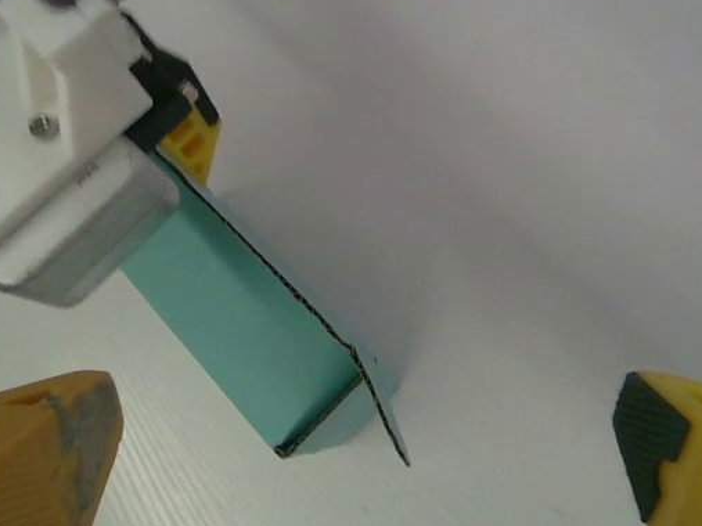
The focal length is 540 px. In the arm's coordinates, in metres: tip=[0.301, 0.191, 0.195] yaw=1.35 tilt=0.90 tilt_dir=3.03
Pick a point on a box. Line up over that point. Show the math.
Box: pixel (243, 310)
Where the gripper would land: (422, 432)
Gap right in the picture ~ -0.054 m
Gap up in the picture ~ 0.037 m
Picture right, in the arm's axes = (cos(yaw), sin(yaw)) = (cos(1.35), sin(1.35)) = (0.219, 0.976)
Picture up, in the arm's axes = (-sin(yaw), cos(yaw)) = (-0.976, 0.219)
Move = gap right * picture right + gap up * picture up = -0.054 * (0.219, 0.976) + 0.037 * (-0.976, 0.219) = (-0.048, -0.045) m
New position = tip + move = (0.301, 0.191) + (-0.048, -0.045) = (0.253, 0.146) m
Distance to move = sqrt((-0.048)**2 + (-0.045)**2) = 0.066 m
Already lined up (within 0.02 m)? 0.066 >= 0.02, so no
